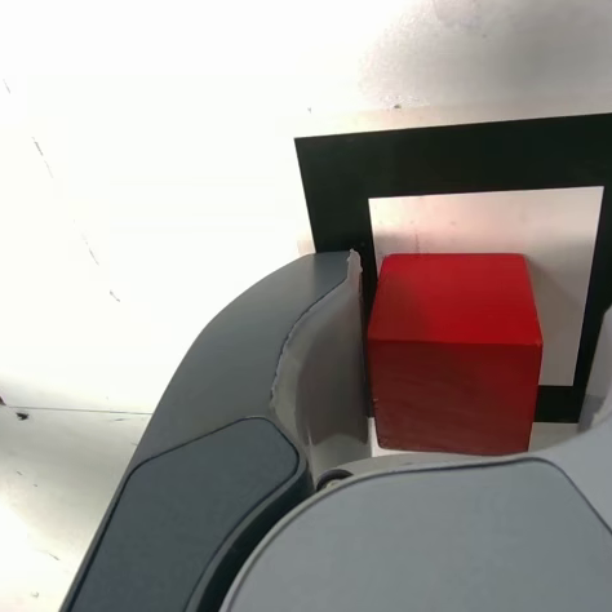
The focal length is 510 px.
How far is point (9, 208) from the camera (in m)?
0.16
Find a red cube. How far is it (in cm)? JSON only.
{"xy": [453, 324], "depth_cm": 11.8}
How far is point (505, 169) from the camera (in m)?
0.13
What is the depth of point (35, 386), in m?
0.22
